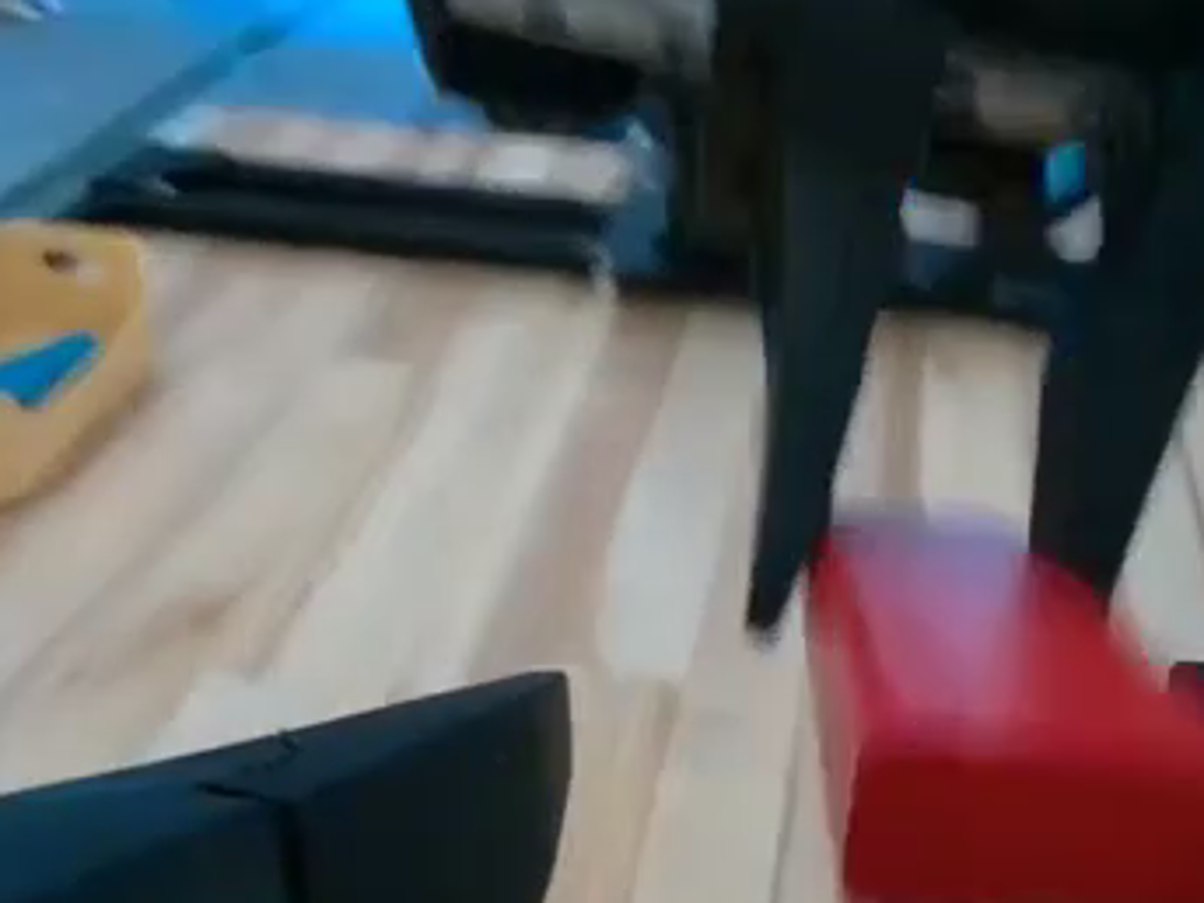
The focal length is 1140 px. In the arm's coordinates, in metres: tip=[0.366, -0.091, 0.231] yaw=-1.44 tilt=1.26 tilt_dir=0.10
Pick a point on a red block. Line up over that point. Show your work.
Red block: at (1055, 792)
Spot straight below the gripper: (865, 720)
Offset right in the picture: about 0.009 m
Offset up in the picture: about -0.024 m
Picture right, in the arm's axes = (cos(yaw), sin(yaw)) = (cos(-1.44), sin(-1.44)) = (0.130, -0.991)
Picture up, in the arm's axes = (-sin(yaw), cos(yaw)) = (0.991, 0.130)
Move = offset right * picture right + offset up * picture up = 0.009 * (0.130, -0.991) + (-0.024) * (0.991, 0.130) = (-0.023, -0.012) m
Target = tip + move = (0.366, -0.091) + (-0.023, -0.012) = (0.343, -0.103) m
Distance to move = sqrt((-0.023)^2 + (-0.012)^2) = 0.026 m
Already lined up (within 0.02 m)? 0.026 >= 0.02, so no
